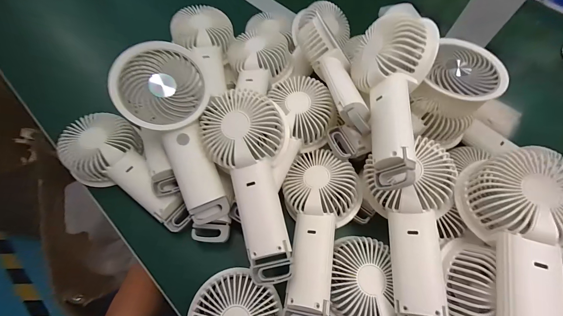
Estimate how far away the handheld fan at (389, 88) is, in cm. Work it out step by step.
Edge pixels: (408, 13), (376, 185)
Actual size ≈ 16.9 cm
Size in pixels = sqrt((408 - 376)^2 + (185 - 13)^2) = 175 px
Focal length ≈ 260 px
Distance = focal length * actual size / size in pixels = 260 * 16.9 / 175 = 25.1 cm
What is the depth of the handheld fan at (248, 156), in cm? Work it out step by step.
Edge pixels: (220, 94), (289, 278)
Actual size ≈ 18.9 cm
Size in pixels = sqrt((289 - 220)^2 + (278 - 94)^2) = 197 px
Distance = focal length * actual size / size in pixels = 260 * 18.9 / 197 = 24.9 cm
